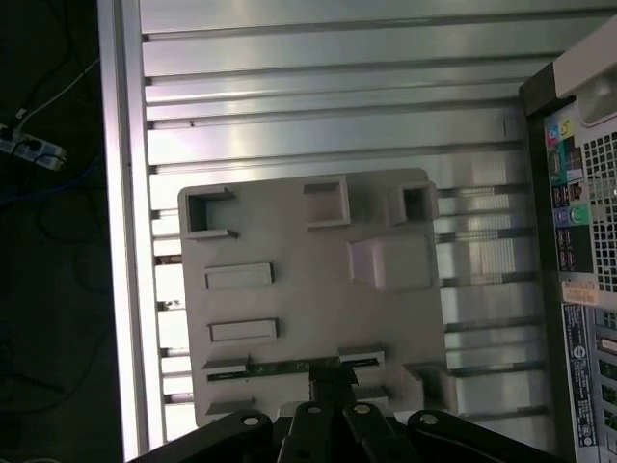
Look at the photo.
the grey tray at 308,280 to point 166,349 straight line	139 millimeters
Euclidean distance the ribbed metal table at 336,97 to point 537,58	189 millimeters
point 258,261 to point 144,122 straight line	160 millimeters
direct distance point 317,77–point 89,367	1140 millimeters
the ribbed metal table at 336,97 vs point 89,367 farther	point 89,367
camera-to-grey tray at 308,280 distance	326 millimeters
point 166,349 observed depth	332 millimeters
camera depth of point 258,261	325 millimeters
